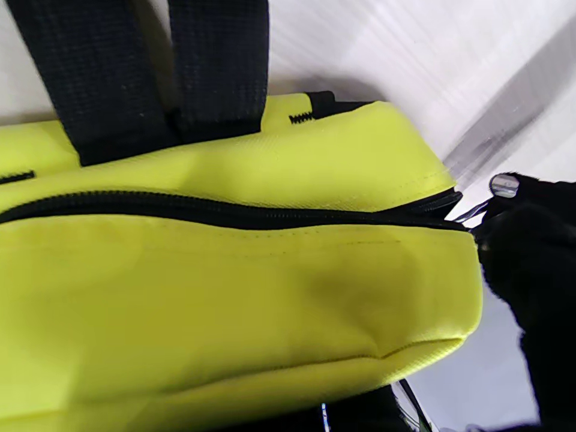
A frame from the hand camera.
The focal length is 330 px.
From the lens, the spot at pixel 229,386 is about 0.065 m away.
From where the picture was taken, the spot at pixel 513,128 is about 0.251 m away.
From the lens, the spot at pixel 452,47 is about 0.150 m away.
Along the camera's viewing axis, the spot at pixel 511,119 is 0.236 m out.
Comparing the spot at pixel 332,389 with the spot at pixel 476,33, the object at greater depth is the spot at pixel 476,33.
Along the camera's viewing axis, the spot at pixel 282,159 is 0.112 m out.
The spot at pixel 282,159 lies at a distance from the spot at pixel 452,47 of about 0.107 m.
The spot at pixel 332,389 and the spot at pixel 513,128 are 0.272 m apart.
